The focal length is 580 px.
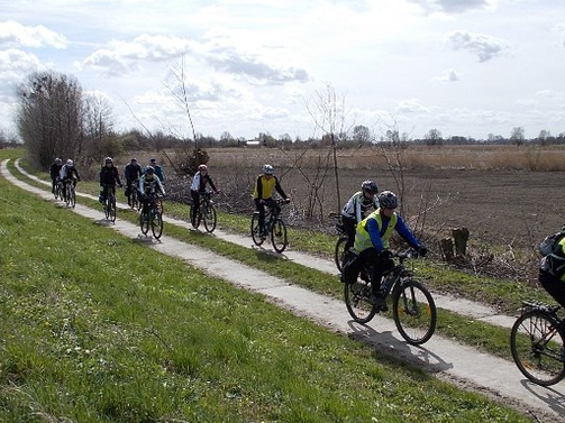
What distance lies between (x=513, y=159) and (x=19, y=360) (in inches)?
2120

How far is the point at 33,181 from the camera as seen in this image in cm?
4207

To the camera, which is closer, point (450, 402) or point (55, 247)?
point (450, 402)

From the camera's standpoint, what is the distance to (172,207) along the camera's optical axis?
2451 centimetres

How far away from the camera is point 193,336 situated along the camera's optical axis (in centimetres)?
578

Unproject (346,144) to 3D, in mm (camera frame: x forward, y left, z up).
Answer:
(17611, -1958, 2042)

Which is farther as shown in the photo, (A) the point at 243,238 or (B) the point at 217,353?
(A) the point at 243,238

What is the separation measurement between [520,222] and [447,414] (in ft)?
52.3

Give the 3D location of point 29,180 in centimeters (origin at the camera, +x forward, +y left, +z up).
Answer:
(4307, 1846, 226)

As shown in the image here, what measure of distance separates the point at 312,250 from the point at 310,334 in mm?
6550

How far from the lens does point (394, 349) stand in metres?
7.20

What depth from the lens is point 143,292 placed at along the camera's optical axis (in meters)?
7.84

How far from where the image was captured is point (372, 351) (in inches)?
278

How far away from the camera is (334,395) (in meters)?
4.77

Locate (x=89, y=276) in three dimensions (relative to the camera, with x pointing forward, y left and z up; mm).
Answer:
(8210, 2720, -925)

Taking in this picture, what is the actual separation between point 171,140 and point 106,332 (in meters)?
29.6

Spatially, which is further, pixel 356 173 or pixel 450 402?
pixel 356 173

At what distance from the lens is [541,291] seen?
946 centimetres

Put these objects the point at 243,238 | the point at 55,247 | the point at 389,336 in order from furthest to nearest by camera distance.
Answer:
1. the point at 243,238
2. the point at 55,247
3. the point at 389,336

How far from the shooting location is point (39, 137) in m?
54.7

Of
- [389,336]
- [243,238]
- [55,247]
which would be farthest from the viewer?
[243,238]

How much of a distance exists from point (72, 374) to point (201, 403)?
990mm

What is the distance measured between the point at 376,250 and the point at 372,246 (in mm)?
251
